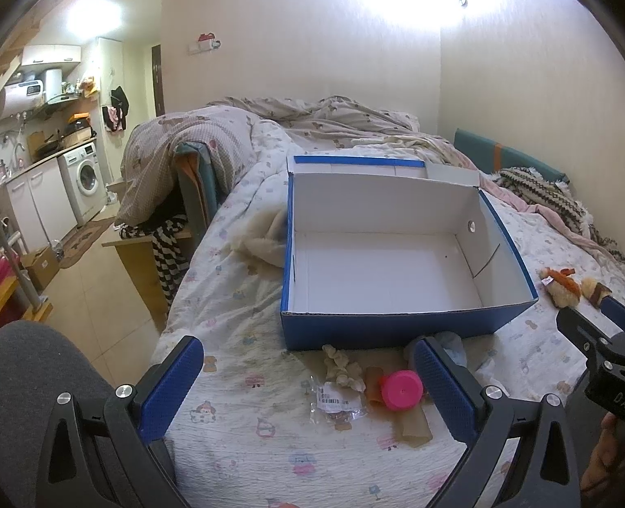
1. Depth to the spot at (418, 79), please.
147.3 cm
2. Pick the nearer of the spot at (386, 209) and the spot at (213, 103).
the spot at (386, 209)
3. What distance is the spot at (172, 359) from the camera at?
8.1 cm
